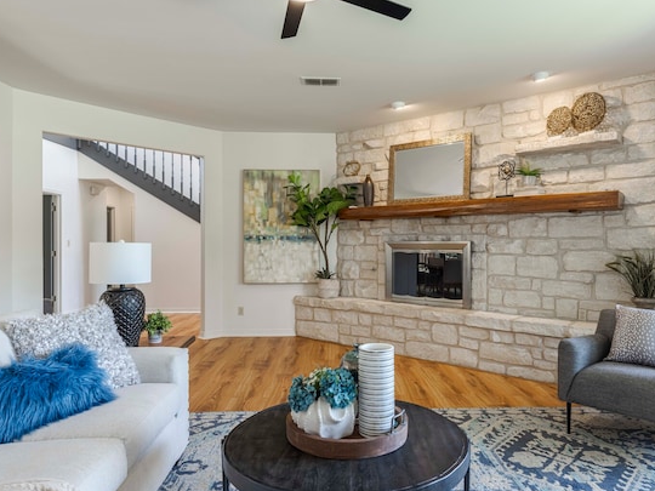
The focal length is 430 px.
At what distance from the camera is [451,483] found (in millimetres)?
1365

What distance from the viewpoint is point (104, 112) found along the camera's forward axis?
4560 mm

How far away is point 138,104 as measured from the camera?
4405 millimetres

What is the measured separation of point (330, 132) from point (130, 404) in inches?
163

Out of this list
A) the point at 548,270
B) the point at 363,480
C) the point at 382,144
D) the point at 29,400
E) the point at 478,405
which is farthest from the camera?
the point at 382,144

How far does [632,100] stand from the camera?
3439 mm

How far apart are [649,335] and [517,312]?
152 cm

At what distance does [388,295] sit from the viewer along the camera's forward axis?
489cm

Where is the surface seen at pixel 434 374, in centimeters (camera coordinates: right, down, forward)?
(98, 117, 389)

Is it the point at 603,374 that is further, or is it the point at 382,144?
the point at 382,144

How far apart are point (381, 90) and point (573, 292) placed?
2.48m

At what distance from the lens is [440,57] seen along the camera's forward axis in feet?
10.4

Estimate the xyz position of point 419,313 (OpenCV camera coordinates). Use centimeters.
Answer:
(95, 70, 441)

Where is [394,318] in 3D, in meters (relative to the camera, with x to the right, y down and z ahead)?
(0.73, 0.79, 4.64)

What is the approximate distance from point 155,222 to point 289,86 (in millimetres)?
4724

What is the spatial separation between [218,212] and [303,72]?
8.06 feet

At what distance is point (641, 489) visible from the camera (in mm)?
1957

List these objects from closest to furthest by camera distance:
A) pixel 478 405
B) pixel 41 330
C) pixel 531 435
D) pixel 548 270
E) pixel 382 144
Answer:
pixel 41 330 < pixel 531 435 < pixel 478 405 < pixel 548 270 < pixel 382 144

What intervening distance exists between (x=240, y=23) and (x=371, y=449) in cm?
254

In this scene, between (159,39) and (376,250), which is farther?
(376,250)

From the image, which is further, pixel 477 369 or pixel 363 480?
pixel 477 369

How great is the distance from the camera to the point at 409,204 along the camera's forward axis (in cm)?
462

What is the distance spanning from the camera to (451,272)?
443 centimetres
